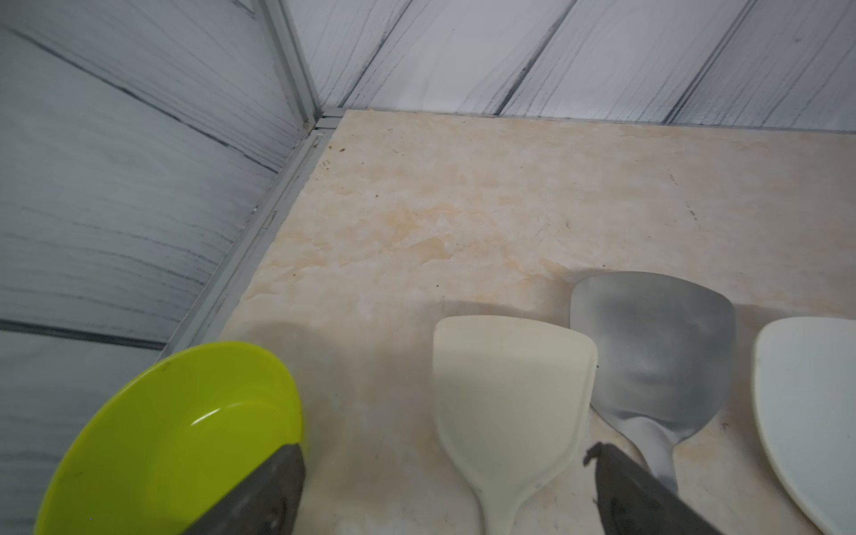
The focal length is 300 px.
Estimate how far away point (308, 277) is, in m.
0.260
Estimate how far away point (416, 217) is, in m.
0.298
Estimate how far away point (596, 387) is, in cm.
18.2
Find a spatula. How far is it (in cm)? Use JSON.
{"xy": [512, 366], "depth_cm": 17.0}
